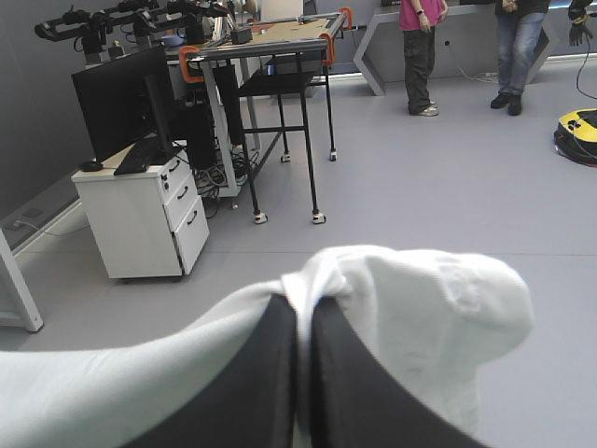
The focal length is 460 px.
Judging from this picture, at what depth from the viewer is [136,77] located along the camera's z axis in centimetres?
201.0

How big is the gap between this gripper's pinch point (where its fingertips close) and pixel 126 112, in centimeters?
206.5

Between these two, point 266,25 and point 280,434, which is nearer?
point 280,434

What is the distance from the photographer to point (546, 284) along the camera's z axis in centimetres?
197.1

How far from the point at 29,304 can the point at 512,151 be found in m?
3.030

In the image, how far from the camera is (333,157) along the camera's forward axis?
3443mm

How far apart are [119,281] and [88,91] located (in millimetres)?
1028

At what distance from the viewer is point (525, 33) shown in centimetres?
376.4

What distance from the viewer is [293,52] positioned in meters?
2.165

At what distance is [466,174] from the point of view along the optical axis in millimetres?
2984

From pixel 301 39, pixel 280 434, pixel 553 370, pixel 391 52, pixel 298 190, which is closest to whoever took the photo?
pixel 280 434

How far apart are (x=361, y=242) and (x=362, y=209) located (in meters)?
0.358

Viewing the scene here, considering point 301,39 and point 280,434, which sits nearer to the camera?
point 280,434

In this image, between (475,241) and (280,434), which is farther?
(475,241)

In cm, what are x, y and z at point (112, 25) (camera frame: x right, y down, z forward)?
(-103.0, -98.3, 258.8)

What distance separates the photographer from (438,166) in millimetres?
3129

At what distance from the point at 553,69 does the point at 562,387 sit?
4.326 m

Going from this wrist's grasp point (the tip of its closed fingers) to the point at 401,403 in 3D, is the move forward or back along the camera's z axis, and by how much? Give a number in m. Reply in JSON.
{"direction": "back", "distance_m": 0.051}

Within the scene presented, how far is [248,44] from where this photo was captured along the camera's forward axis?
7.403 feet

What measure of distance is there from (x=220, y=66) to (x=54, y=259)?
1.437 metres

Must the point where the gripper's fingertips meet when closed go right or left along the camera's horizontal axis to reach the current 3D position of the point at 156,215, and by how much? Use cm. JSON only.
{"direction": "left", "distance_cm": 65.2}

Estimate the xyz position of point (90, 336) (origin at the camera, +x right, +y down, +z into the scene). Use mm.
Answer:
(-903, 584, 2022)

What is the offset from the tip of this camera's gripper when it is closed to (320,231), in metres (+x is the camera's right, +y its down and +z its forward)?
(0.126, 0.133, 2.432)

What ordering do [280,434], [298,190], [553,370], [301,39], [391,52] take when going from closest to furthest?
[280,434]
[553,370]
[301,39]
[298,190]
[391,52]

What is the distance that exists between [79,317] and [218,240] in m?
0.792

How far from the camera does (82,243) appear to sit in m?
2.772

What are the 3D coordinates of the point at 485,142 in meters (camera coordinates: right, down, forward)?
(1.386, -0.442, 3.418)
